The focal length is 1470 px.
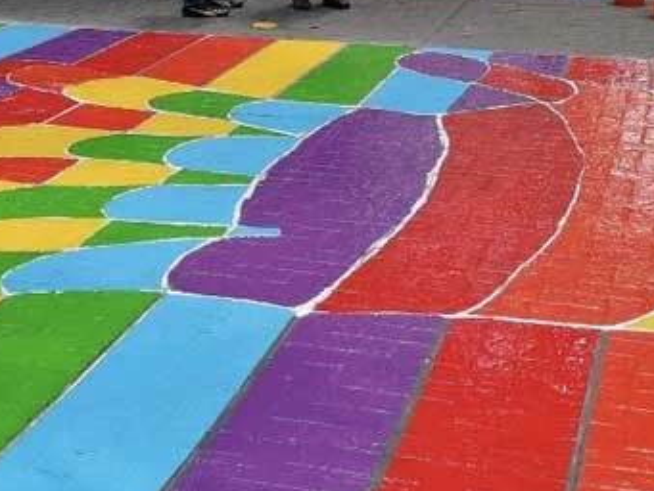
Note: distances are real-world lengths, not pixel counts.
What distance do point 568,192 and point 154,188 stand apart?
1936 millimetres

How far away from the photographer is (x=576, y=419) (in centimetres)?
457

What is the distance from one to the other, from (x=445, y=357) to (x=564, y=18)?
6729mm

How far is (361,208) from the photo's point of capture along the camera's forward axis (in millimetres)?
6570

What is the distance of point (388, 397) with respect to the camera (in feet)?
15.4

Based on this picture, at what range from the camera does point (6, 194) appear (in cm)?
676

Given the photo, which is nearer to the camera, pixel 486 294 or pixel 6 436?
pixel 6 436

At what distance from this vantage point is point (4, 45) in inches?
398

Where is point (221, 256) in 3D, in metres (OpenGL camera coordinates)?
(-0.43, -0.04, -5.96)

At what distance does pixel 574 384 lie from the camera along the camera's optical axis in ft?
15.8

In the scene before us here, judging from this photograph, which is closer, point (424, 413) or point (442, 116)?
point (424, 413)

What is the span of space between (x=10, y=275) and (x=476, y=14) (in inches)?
252

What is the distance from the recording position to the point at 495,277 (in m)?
5.76

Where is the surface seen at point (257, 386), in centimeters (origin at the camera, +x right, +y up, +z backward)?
(-22, -46, -476)

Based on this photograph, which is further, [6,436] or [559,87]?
[559,87]

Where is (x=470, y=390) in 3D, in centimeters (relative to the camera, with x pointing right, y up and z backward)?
(46, -47, -475)

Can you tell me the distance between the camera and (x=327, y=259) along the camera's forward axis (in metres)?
5.92

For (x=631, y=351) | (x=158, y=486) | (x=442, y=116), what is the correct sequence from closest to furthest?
1. (x=158, y=486)
2. (x=631, y=351)
3. (x=442, y=116)

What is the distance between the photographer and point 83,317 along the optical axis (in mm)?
5318

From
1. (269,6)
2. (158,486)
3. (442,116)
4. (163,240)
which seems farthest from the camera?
(269,6)

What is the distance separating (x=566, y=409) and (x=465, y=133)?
3.39 meters

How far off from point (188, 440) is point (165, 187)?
2.67m

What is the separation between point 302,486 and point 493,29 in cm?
710
